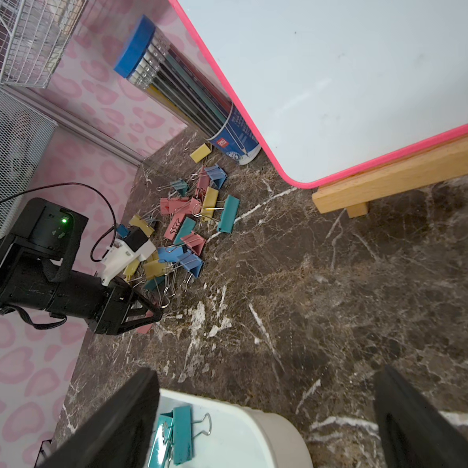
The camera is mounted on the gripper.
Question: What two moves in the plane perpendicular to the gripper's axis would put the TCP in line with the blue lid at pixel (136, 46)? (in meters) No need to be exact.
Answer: Aligning the claw with the blue lid at pixel (136, 46) in gripper coordinates takes 0.14 m to the left and 0.13 m up.

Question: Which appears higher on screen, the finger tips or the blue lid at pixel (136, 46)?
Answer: The blue lid at pixel (136, 46) is higher in the photo.

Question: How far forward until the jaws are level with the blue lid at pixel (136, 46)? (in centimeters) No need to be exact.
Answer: 27 cm forward.

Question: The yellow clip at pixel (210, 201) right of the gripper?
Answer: no

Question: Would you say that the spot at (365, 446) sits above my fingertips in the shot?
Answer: No.

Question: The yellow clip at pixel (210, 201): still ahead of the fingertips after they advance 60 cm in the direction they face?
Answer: no

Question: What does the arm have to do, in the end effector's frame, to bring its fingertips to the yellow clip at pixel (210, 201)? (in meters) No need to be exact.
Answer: You'd move 0.09 m to the left, 0.07 m down and 0.36 m forward.

